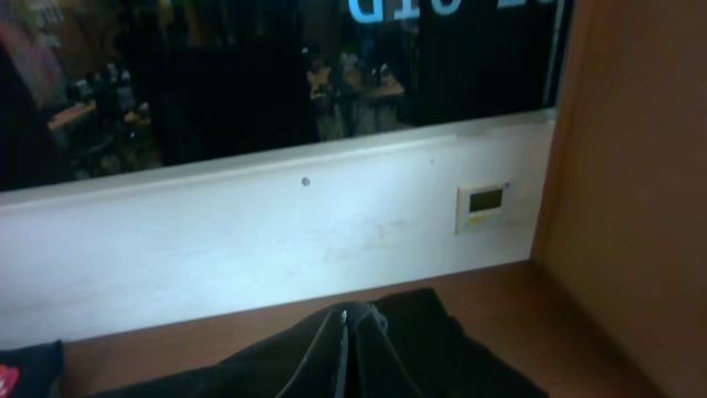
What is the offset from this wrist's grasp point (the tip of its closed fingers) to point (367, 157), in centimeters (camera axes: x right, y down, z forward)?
(3.5, -11.8, 64.0)

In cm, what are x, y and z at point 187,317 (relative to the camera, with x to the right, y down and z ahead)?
(-40.9, 30.0, 89.4)

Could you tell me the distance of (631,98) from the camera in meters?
0.582

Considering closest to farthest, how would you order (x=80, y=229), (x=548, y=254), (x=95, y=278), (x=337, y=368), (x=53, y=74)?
(x=337, y=368) → (x=53, y=74) → (x=80, y=229) → (x=95, y=278) → (x=548, y=254)

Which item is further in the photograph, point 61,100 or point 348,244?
point 348,244

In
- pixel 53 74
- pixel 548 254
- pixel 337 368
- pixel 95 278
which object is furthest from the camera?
pixel 548 254

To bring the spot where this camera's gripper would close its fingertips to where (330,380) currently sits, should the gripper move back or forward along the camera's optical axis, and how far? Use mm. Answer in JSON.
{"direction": "back", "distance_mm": 36}

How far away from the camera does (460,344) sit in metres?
0.734

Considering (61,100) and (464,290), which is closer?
(61,100)

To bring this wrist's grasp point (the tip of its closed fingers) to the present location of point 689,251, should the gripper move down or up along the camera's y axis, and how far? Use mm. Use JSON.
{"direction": "down", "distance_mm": 44}

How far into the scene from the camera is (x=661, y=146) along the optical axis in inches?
21.40

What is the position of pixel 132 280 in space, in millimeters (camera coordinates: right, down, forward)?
(-499, 188, 813)

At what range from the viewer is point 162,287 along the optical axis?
32.97 inches

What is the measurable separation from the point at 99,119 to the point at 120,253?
28.9 centimetres

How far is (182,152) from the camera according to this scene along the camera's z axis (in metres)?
0.724

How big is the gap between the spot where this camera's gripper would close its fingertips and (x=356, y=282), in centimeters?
83.6

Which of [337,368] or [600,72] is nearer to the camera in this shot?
[337,368]

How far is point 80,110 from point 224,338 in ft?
1.828

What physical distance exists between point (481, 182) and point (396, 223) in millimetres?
212

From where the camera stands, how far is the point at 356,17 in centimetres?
66.0

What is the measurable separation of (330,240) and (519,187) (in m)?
0.452

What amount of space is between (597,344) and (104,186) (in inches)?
40.69

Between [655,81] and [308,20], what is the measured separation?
567 millimetres

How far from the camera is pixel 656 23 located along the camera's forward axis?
0.524 meters

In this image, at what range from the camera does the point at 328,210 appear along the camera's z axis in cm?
78.8

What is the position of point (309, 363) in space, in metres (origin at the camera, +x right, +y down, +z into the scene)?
(-0.007, 0.030, 0.065)

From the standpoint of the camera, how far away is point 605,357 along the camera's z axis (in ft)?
2.251
